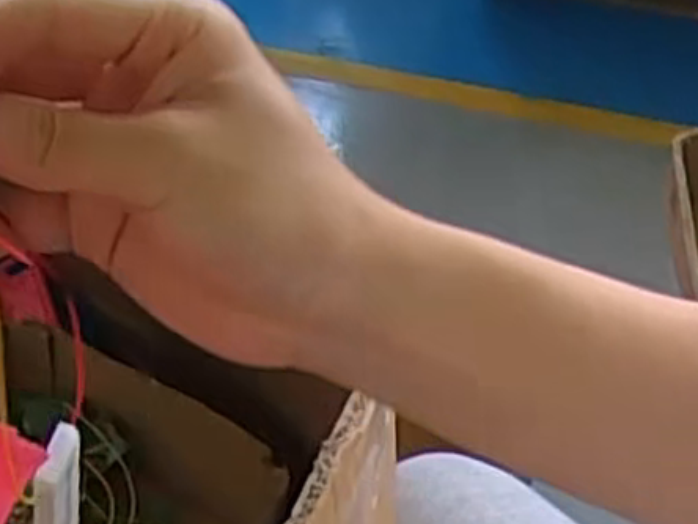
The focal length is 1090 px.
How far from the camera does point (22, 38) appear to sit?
0.864 feet

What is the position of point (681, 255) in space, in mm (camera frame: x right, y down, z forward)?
(240, -5, 807)

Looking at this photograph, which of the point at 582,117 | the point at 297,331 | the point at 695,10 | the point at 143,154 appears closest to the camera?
the point at 143,154

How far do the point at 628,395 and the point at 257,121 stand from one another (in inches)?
4.98

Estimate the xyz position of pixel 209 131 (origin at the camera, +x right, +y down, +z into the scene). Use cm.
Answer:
(-3.4, -3.2, 26.1)

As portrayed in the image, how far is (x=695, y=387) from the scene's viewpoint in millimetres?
310

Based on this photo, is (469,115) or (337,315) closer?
(337,315)

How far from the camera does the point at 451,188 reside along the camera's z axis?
1.913m

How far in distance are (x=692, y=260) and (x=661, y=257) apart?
1.064 m

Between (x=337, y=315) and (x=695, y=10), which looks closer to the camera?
(x=337, y=315)

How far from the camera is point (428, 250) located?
0.287 m

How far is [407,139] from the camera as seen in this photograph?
1923 millimetres

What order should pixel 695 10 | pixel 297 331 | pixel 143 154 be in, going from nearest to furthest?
pixel 143 154 < pixel 297 331 < pixel 695 10

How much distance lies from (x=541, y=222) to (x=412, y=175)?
23.6cm

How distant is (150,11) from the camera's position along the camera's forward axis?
10.70 inches

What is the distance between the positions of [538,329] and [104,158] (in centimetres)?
12.4

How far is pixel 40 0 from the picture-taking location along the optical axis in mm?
262

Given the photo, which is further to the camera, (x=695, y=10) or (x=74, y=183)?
(x=695, y=10)

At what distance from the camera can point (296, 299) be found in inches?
10.72

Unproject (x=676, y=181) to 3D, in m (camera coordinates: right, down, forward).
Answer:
(0.231, -0.057, 0.786)

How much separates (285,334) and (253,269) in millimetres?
28

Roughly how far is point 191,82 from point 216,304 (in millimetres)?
56

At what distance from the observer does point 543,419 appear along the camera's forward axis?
0.988 ft
